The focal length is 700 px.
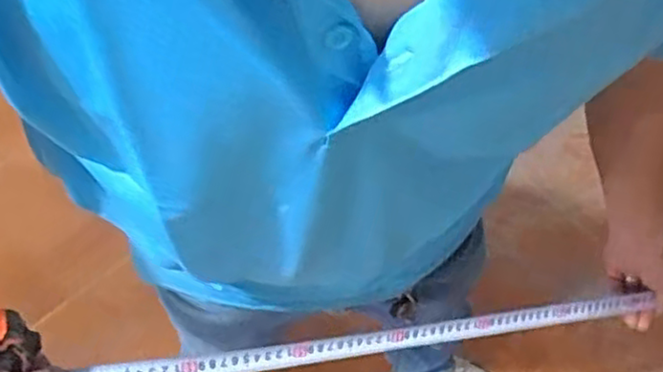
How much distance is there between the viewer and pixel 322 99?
308 millimetres

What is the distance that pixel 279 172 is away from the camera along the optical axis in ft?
1.164

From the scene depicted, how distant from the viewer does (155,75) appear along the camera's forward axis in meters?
0.286

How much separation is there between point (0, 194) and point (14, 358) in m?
1.190

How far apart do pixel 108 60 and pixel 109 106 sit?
2.8cm

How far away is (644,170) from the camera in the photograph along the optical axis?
0.570m

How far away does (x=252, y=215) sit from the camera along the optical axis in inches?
15.54

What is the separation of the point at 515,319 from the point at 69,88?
1.755 feet

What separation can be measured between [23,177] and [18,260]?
19.8 cm

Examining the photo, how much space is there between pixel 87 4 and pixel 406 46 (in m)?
0.118

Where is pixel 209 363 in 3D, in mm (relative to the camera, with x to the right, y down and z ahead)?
(-103, 152, 587)

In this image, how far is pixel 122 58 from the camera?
0.920 feet

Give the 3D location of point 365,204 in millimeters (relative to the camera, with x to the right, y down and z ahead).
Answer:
(21, 11, 413)

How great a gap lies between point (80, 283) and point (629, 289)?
4.094 ft

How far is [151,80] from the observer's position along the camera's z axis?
289 mm

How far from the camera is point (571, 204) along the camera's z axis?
130.1cm

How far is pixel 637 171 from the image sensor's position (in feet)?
1.883

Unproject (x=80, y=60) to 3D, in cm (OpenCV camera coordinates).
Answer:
(-9.8, -4.9, 28.5)
